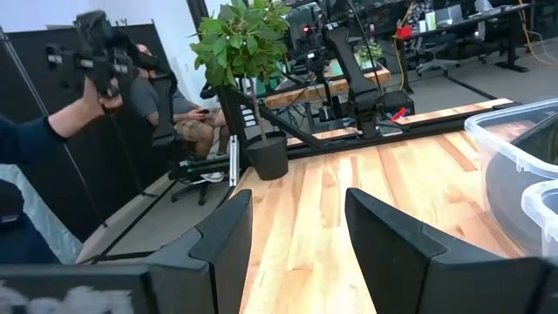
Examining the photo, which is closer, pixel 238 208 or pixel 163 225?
pixel 238 208

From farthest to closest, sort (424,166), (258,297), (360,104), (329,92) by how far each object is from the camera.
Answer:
(329,92), (360,104), (424,166), (258,297)

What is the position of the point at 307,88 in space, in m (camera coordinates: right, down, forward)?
(0.191, -0.420, 1.804)

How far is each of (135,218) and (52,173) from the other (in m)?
0.735

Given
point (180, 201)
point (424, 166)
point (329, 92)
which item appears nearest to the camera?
point (424, 166)

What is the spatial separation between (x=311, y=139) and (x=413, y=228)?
733mm

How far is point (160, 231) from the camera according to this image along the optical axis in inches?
87.43

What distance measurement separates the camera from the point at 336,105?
5.990 ft

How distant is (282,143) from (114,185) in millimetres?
2481

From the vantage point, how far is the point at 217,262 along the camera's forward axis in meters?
0.062

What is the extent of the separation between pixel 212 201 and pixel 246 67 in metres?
2.051

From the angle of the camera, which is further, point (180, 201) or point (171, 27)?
point (171, 27)

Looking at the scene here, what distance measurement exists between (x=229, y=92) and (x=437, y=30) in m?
4.029

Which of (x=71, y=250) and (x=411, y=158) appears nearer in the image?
(x=411, y=158)

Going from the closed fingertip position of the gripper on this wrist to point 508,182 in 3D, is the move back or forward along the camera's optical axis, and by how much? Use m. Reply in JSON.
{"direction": "forward", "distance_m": 0.227}

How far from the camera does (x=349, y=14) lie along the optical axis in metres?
0.754

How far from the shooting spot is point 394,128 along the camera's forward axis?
76.7cm

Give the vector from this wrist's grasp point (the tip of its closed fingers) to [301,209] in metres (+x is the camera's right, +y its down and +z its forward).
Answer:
(0.038, 0.093, 0.464)

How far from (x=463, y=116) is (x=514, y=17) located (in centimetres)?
447.6

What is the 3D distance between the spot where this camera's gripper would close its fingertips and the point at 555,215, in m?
0.222

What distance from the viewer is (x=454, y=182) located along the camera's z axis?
52.1cm

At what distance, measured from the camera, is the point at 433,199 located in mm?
495

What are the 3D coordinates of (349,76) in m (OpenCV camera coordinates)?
(0.193, -0.210, 0.760)

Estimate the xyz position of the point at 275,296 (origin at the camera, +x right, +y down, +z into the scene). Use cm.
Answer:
(-0.2, 19.6, 39.0)

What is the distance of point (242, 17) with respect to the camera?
55.5 centimetres

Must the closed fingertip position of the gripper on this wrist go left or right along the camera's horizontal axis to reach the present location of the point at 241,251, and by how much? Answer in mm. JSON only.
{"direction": "left", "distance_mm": 21}

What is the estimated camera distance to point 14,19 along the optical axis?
83.83 inches
